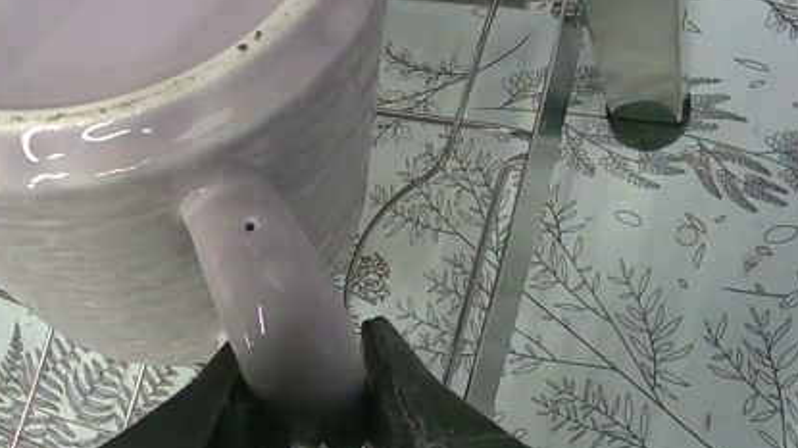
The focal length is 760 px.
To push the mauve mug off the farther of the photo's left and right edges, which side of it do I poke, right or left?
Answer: left
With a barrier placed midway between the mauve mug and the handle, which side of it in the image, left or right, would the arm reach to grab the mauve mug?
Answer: left
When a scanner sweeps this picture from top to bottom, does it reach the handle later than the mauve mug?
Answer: yes
